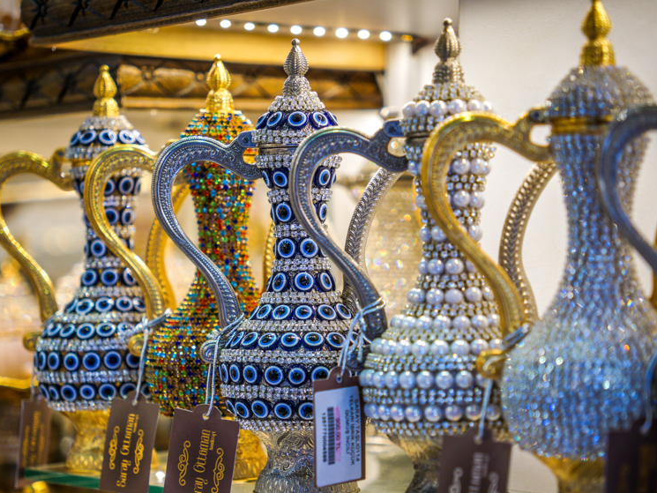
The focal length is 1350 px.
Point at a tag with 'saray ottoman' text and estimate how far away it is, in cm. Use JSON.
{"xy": [640, 489], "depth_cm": 67.5}
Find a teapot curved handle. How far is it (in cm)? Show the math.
Location: (454, 229)
Edge pixels: (467, 113), (496, 375)
Span in the image = sqrt((496 - 467)^2 + (375 - 113)^2) = 264 px
Real span: about 14.4 cm
Depth = focal length * real span / span in the image = 1350 * 14.4 / 264 = 73.6 cm
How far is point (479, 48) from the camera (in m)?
0.926
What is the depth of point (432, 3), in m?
1.000
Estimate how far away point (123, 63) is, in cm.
112.9
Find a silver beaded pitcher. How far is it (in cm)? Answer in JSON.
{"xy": [290, 294], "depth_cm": 84.7}
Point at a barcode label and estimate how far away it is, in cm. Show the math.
Location: (338, 430)
Edge pixels: (337, 368), (339, 483)
Span in the image = sqrt((339 - 337)^2 + (483 - 368)^2) = 115 px
Real span: about 6.9 cm
Depth = focal length * real span / span in the image = 1350 * 6.9 / 115 = 81.0 cm
